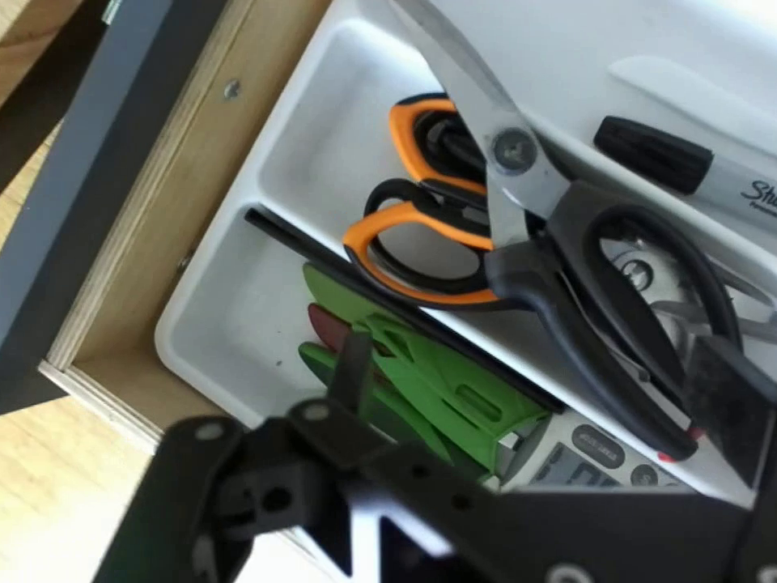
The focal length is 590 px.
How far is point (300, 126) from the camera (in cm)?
28.2
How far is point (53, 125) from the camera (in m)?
0.441
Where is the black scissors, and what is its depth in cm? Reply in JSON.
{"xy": [550, 272], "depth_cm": 22.7}
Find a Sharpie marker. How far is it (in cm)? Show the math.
Position in the image: (676, 163)
Edge pixels: (737, 217), (756, 171)
Size in pixels = √((756 - 737)² + (217 - 171)²) = 50 px
Real size ≈ 2.2 cm
Depth = focal length × real size / size in pixels = 590 × 2.2 / 50 = 26.0 cm
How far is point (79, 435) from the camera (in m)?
1.244
